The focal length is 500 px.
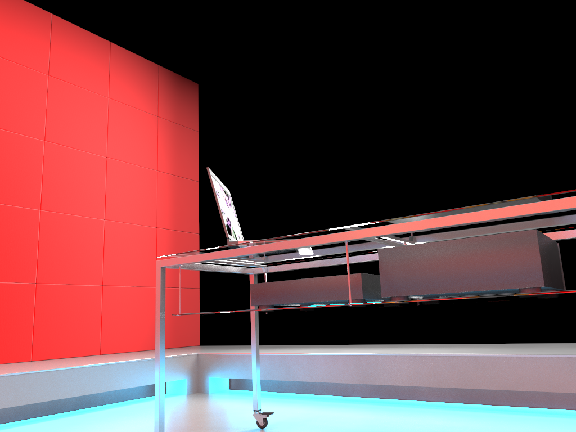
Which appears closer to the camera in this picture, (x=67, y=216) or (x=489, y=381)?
(x=489, y=381)

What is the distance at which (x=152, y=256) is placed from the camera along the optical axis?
4.13 meters

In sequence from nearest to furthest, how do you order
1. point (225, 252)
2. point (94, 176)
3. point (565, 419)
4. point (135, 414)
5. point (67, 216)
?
point (225, 252) < point (565, 419) < point (135, 414) < point (67, 216) < point (94, 176)

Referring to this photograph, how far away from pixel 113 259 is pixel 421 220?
3.09 meters

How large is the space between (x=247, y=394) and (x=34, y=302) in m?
1.53

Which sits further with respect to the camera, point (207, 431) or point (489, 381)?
point (489, 381)

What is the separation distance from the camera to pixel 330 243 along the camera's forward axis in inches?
55.3

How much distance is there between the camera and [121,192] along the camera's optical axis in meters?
3.97

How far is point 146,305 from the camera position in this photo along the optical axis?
13.1 feet

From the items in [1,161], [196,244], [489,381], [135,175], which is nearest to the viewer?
[489,381]

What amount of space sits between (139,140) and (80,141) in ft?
1.83

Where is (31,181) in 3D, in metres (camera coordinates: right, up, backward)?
(-1.74, 0.23, -3.39)

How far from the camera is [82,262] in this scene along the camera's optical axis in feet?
11.8

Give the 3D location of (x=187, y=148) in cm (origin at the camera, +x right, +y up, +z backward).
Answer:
(-94, 63, -465)

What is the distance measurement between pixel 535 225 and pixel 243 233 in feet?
9.92

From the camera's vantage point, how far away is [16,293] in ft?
10.5

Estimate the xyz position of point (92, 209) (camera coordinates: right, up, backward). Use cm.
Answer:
(-147, 5, -374)

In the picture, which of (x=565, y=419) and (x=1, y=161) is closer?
(x=565, y=419)

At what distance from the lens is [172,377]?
311cm

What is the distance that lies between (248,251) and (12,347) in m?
2.35

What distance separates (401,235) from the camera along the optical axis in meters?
1.54

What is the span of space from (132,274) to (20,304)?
2.91 ft

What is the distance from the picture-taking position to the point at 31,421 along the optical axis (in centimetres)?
250
